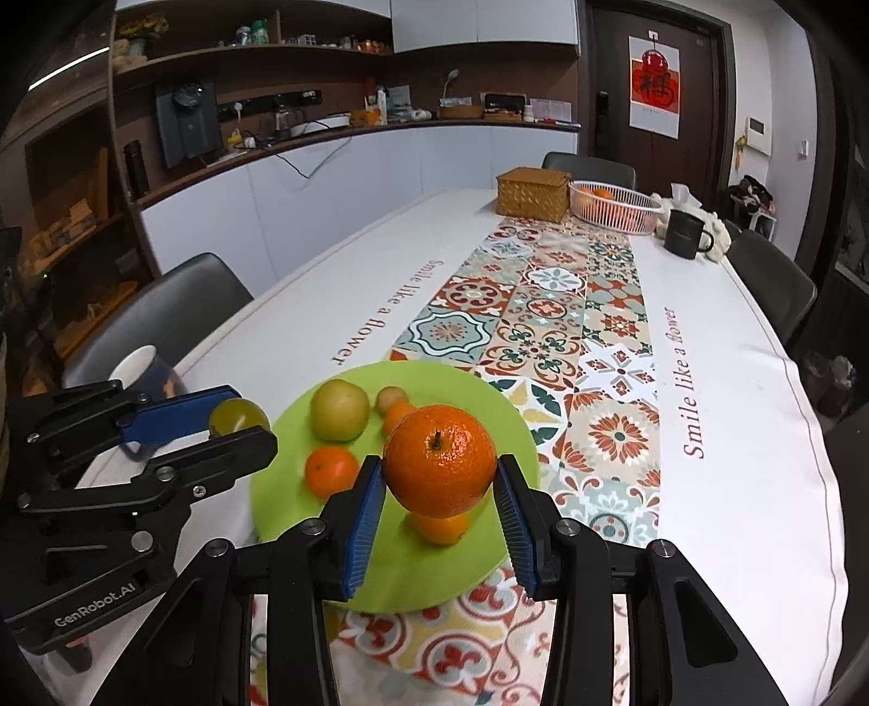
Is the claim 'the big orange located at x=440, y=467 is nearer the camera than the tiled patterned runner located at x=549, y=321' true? yes
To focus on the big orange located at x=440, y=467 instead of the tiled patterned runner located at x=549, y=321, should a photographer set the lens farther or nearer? nearer
